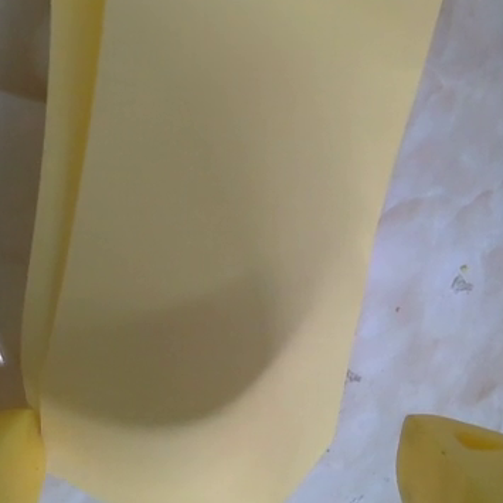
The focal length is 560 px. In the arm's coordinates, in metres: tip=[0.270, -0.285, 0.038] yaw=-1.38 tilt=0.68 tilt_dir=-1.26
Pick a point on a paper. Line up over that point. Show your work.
Paper: at (269, 17)
Going straight down, the gripper lands at: (172, 395)
Offset right in the picture ≈ 0.027 m
Offset up in the picture ≈ 0.066 m
Picture right, in the arm's axes = (cos(yaw), sin(yaw)) = (cos(-1.38), sin(-1.38)) = (0.190, -0.982)
Picture up, in the arm's axes = (-sin(yaw), cos(yaw)) = (0.982, 0.190)
Move = offset right · picture right + offset up · picture up = 0.027 · (0.190, -0.982) + 0.066 · (0.982, 0.190) = (0.070, -0.014) m
New position = tip + move = (0.270, -0.285) + (0.070, -0.014) = (0.340, -0.299) m
Distance to move = √(0.070² + (-0.014)²) = 0.071 m
Lined up already (within 0.02 m)? 0.071 ≥ 0.02, so no
